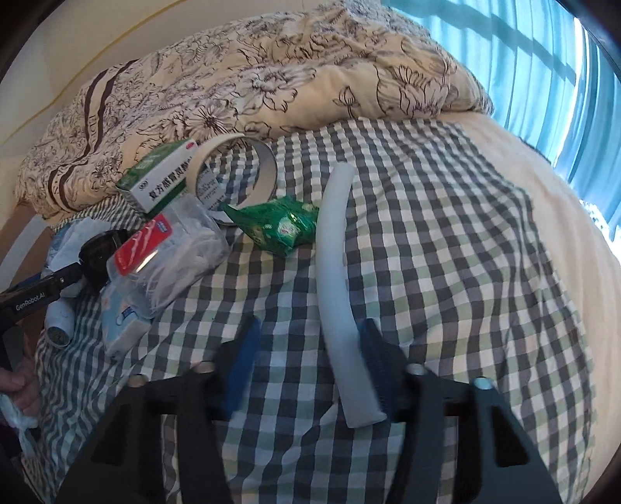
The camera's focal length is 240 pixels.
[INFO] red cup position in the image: not found
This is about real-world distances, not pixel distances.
[INFO] direct distance point (387, 435)–point (496, 347): 0.080 m
[INFO] real distance the checked cloth seen at (447, 271) to point (407, 415): 0.107 m
[INFO] farthest of point (354, 169) and point (309, 330): point (354, 169)
